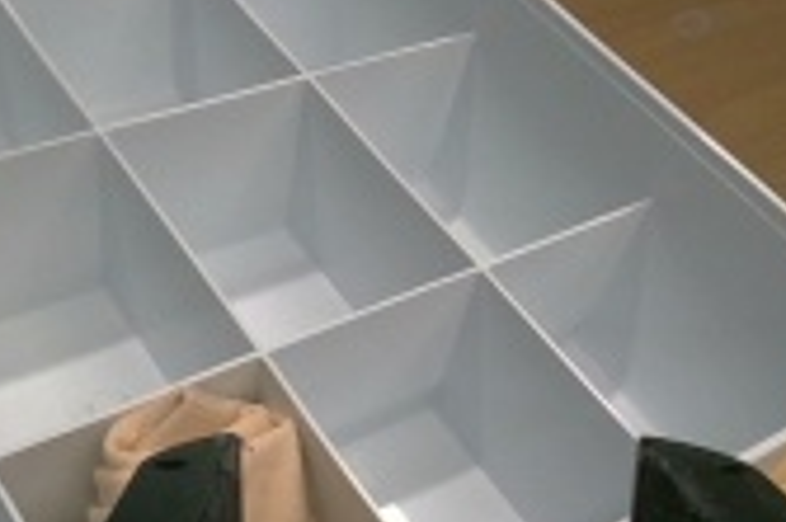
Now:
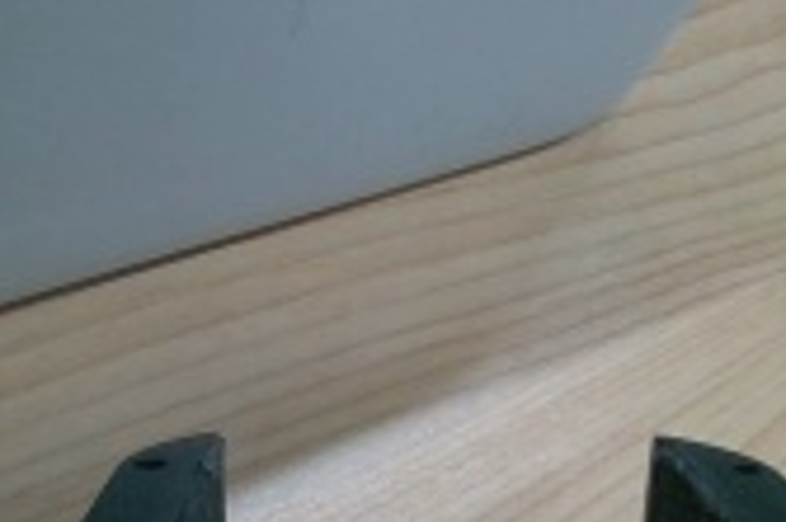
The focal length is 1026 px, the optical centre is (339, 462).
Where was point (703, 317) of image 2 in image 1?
out of view
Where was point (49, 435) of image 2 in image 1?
out of view
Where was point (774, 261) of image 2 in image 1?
out of view
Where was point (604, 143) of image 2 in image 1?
out of view
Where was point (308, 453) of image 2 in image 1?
out of view
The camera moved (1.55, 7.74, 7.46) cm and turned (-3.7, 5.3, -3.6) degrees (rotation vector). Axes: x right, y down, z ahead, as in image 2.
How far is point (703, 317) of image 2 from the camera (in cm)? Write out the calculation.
In image 1: out of view, so can't triangulate
Estimated depth: about 19.4 cm
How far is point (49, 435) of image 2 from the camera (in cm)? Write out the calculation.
In image 1: out of view, so can't triangulate
Estimated depth: about 14.5 cm
